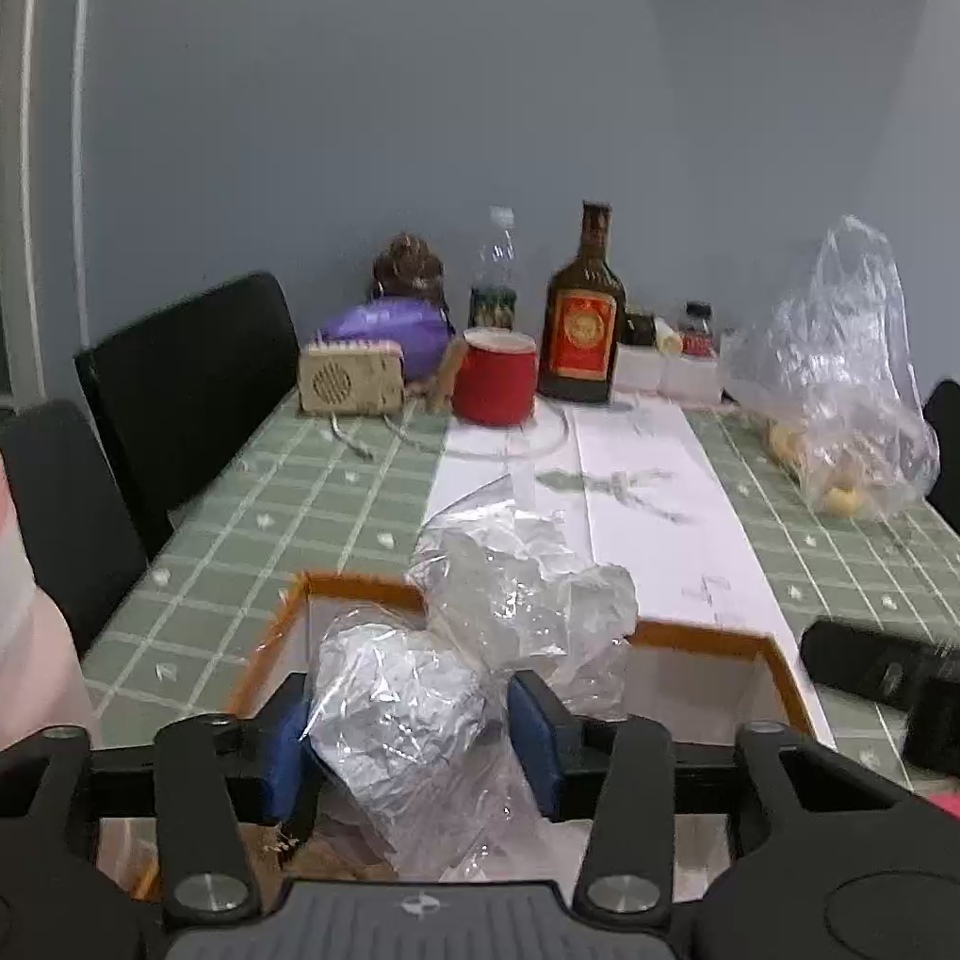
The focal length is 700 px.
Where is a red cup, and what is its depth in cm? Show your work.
Pixel: (497, 378)
Edge pixels: (459, 371), (536, 383)
Apparent span = √((536 - 459)² + (383 - 371)²) = 78 px
True span ≈ 8.2 cm
Distance from the camera = focal length × true span / apparent span = 700 × 8.2 / 78 = 73.6 cm
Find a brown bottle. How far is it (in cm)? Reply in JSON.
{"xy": [586, 298], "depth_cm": 76.8}
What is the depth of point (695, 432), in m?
0.787
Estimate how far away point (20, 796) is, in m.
0.081
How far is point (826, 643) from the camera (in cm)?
14.0
